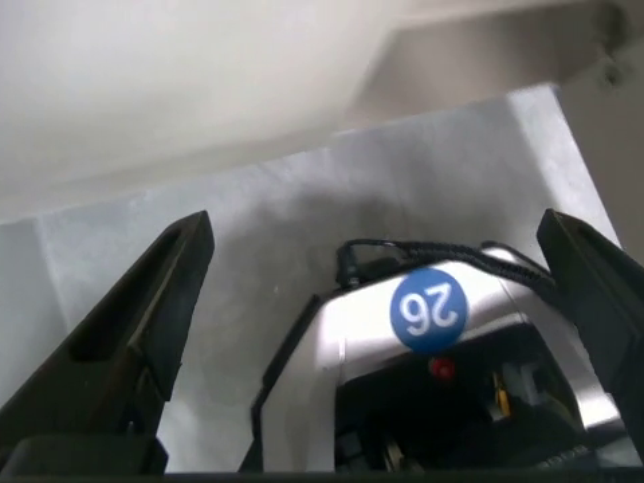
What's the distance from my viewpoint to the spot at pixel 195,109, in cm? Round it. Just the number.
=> 29
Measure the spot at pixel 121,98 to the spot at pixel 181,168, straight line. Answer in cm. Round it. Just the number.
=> 20
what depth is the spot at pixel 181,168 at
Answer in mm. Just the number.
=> 445
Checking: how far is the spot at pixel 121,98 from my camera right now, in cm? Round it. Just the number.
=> 25
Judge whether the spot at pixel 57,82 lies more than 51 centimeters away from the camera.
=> No
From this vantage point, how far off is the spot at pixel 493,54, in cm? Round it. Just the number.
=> 63
